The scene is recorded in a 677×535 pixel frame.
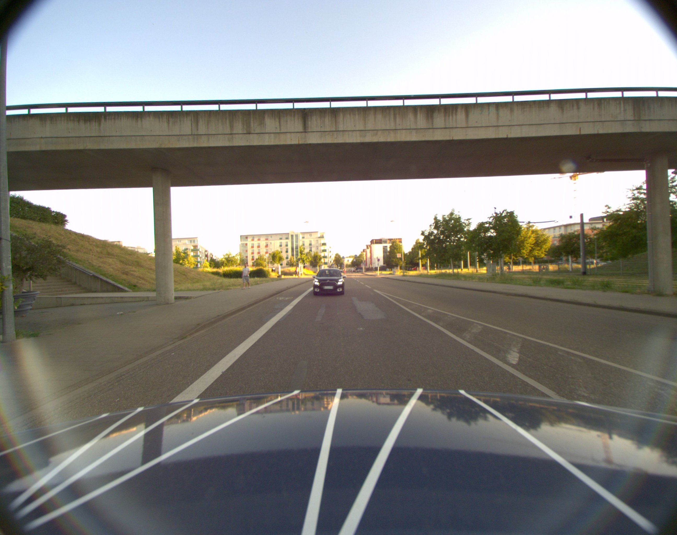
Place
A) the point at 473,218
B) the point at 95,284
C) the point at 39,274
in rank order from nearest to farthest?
the point at 39,274 → the point at 95,284 → the point at 473,218

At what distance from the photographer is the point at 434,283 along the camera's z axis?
20.6 meters

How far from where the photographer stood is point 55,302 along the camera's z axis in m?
11.2

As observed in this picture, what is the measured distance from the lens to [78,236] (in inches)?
790

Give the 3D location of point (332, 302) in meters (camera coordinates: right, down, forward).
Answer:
(-0.33, 1.49, 10.97)

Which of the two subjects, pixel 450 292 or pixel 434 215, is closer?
pixel 450 292

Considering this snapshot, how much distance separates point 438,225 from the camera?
2798cm

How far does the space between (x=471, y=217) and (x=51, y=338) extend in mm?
31481

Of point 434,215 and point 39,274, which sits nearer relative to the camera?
point 39,274

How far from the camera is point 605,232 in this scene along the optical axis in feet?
75.2

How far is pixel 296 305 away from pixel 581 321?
9498 mm

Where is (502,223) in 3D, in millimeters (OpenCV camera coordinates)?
(13762, -3927, 20087)

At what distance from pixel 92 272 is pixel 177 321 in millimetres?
13375

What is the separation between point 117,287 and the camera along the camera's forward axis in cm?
1453

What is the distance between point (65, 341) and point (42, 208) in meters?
22.8

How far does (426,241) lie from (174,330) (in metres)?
27.4

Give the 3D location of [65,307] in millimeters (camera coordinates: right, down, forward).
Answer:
(-12978, 1745, 11238)

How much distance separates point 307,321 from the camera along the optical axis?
7.38 m

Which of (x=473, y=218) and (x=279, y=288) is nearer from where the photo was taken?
(x=279, y=288)

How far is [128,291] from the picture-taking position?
47.6 feet

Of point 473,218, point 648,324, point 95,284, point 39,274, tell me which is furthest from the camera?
point 473,218

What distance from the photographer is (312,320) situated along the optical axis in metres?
7.49

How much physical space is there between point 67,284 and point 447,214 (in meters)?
31.6
